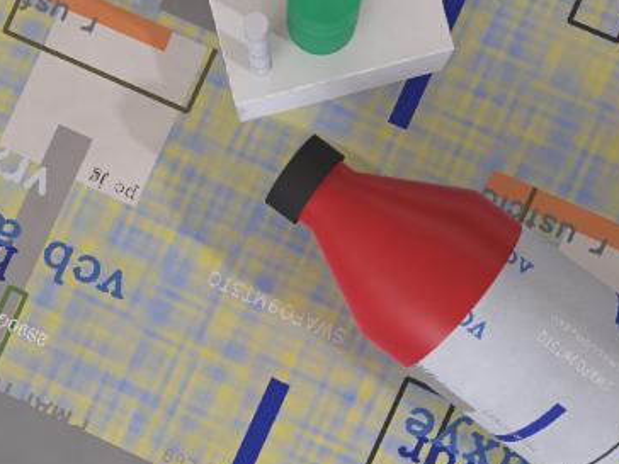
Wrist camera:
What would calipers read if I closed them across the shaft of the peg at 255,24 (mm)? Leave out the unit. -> 8
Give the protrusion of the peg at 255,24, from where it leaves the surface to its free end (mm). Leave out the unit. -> 36
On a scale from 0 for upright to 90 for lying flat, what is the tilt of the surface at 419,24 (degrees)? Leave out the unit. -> 90
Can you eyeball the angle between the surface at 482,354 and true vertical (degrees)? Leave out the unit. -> 62
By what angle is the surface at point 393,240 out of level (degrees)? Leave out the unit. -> 28
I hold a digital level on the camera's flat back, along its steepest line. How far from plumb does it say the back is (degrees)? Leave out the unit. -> 84
